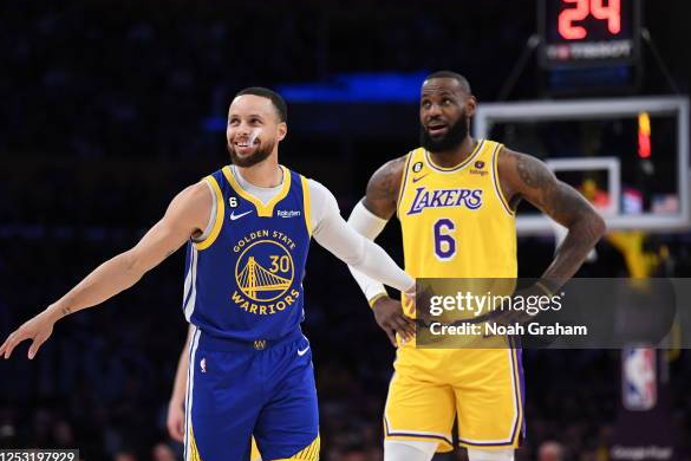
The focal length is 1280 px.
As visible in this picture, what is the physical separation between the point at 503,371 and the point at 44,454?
242 centimetres

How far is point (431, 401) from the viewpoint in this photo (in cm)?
608

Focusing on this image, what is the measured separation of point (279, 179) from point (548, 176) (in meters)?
1.41

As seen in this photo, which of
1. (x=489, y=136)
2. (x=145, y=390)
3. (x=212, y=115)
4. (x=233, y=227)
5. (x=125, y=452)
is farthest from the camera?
(x=212, y=115)

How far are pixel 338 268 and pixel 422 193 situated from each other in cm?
1400

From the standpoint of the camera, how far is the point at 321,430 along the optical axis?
16.0 m

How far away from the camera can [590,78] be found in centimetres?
1122

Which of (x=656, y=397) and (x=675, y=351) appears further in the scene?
(x=675, y=351)

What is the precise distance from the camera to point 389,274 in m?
5.88

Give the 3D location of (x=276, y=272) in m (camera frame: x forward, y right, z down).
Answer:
(5.38, -0.29, 0.18)

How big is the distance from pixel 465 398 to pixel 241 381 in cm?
124

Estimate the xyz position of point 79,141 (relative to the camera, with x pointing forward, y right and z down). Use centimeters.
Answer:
(1986, -410, -138)

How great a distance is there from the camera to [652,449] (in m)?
14.3

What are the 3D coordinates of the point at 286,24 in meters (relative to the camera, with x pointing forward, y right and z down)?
(21.96, -1.01, -3.52)

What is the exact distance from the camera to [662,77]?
17720mm

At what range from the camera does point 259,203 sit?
5.39 m

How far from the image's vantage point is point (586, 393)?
62.1 feet

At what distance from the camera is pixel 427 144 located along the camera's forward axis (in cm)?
624

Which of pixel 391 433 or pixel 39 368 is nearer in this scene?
pixel 391 433

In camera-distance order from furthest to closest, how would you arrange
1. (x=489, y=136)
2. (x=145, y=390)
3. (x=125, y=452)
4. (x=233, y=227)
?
(x=145, y=390), (x=125, y=452), (x=489, y=136), (x=233, y=227)

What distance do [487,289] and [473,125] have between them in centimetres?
836

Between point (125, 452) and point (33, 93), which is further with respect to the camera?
point (33, 93)

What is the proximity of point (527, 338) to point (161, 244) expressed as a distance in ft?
6.83
